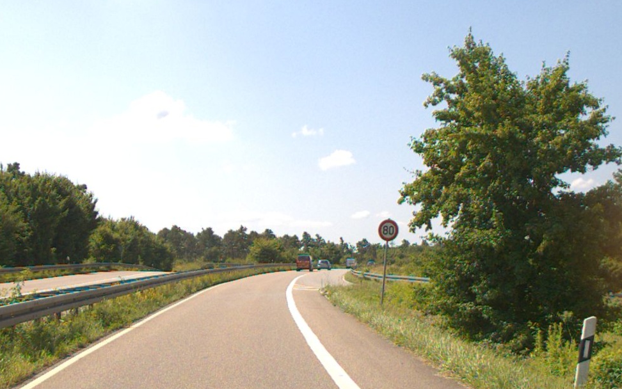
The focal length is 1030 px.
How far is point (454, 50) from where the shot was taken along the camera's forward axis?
72.6ft

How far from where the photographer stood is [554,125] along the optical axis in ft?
71.0

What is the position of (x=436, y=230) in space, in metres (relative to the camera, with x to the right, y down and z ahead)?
(2.81, 0.79, 23.45)

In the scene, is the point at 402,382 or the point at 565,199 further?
the point at 565,199

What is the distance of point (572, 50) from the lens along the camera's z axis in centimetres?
2146

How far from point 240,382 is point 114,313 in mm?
10340

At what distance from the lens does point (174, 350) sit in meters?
16.7

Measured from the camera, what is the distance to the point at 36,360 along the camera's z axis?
44.7 feet

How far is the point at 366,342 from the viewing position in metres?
19.2

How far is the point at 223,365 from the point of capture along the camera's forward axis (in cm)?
1467

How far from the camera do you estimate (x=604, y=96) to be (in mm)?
23169

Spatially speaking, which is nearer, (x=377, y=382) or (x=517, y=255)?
(x=377, y=382)

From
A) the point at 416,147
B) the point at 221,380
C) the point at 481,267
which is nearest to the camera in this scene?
the point at 221,380

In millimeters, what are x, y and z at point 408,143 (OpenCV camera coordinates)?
(2232, -1099, 24033)

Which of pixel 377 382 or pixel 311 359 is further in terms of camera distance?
pixel 311 359

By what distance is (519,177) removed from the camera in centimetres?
2043

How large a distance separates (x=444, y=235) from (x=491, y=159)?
2.96 meters

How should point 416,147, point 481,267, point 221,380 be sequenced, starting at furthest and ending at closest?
point 416,147
point 481,267
point 221,380

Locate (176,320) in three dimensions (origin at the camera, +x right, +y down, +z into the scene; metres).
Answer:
(-3.14, 2.83, 24.04)

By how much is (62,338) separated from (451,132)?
11.1 metres

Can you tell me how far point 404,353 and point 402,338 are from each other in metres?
2.16

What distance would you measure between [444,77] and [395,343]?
21.2 feet

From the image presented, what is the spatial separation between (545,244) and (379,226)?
10.5m
